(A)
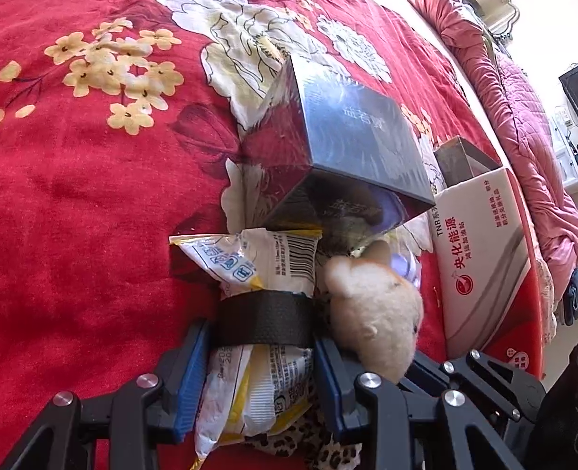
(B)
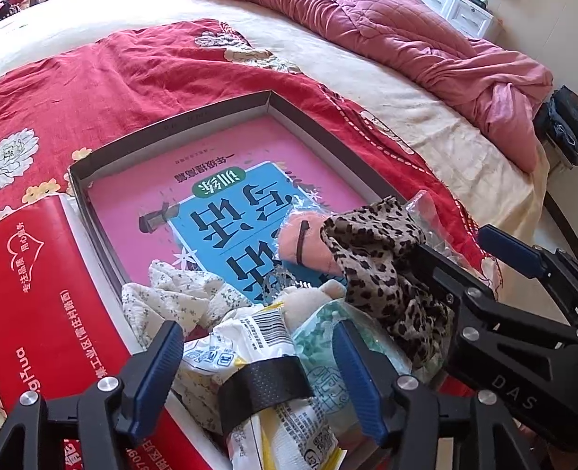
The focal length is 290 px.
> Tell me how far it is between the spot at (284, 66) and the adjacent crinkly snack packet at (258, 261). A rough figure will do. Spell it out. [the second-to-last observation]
ten centimetres
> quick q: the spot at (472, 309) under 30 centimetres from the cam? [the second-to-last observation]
yes
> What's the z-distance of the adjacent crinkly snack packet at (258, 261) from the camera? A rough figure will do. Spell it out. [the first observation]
eleven centimetres
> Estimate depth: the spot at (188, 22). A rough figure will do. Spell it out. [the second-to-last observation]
seventeen centimetres
